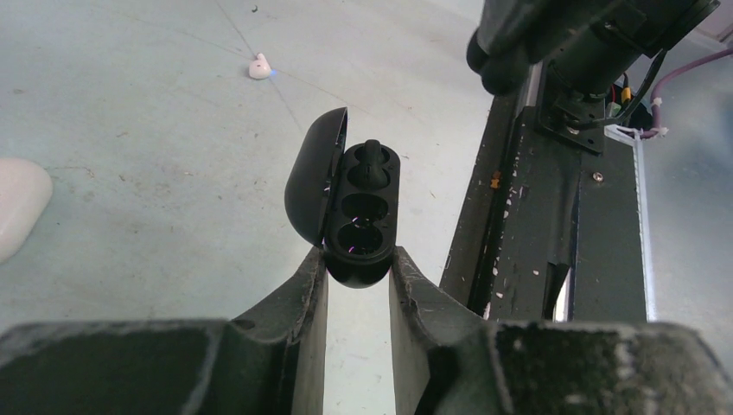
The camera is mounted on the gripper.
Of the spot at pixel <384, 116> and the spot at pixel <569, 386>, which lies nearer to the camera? the spot at pixel <569, 386>
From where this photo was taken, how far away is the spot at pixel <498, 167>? approx. 0.348 m
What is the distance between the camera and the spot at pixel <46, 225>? approx. 0.215 m
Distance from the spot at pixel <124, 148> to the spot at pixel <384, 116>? approx. 0.199 m
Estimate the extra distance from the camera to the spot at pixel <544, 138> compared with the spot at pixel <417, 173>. approx. 0.053 m
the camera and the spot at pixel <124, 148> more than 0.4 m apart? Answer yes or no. no
